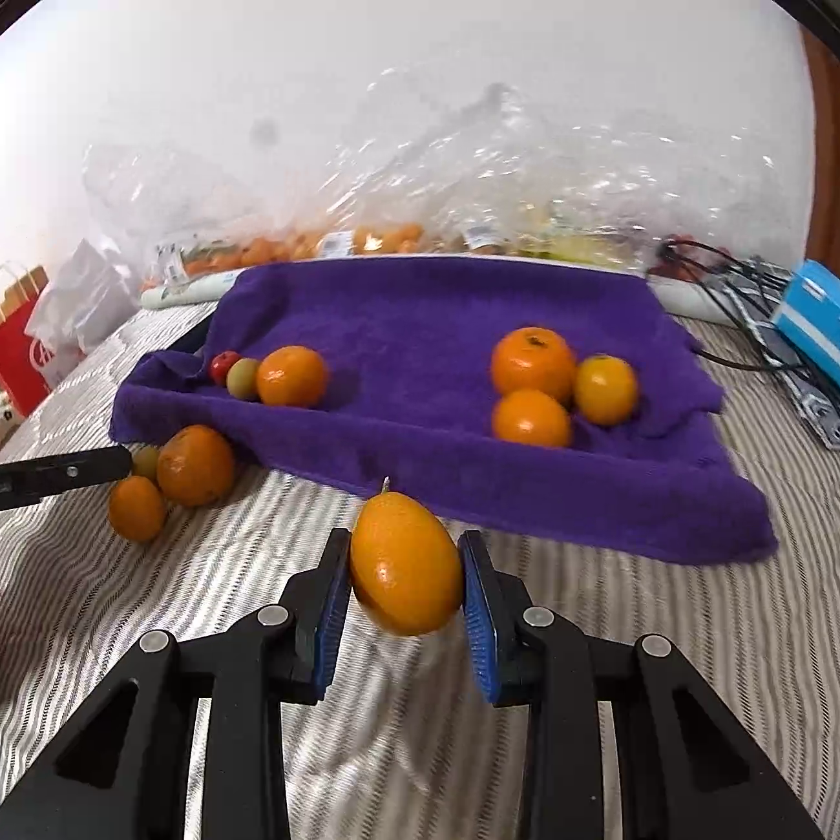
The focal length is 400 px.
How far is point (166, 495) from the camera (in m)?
0.173
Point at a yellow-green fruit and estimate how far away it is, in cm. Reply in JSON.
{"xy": [243, 378], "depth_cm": 22.0}
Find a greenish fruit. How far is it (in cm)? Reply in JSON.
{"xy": [145, 462], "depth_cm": 17.9}
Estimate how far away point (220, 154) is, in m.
0.409
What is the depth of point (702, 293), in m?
0.254
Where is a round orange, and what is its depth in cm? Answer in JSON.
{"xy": [292, 385], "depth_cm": 20.6}
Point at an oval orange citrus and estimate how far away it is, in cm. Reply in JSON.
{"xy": [405, 572], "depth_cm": 9.5}
